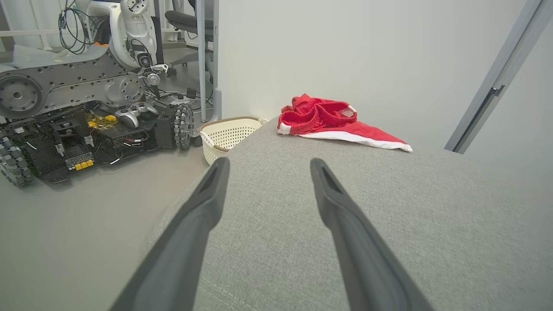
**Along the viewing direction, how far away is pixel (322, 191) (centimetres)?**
8.5

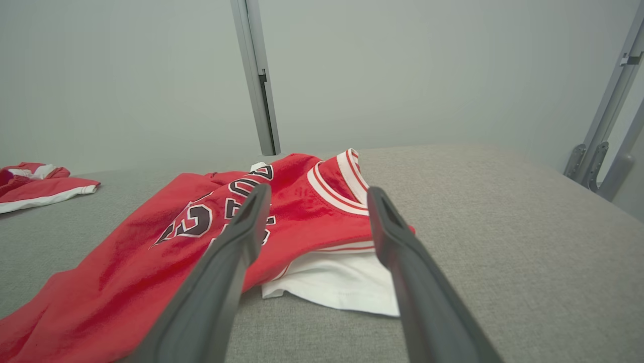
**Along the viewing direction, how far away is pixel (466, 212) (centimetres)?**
29.5

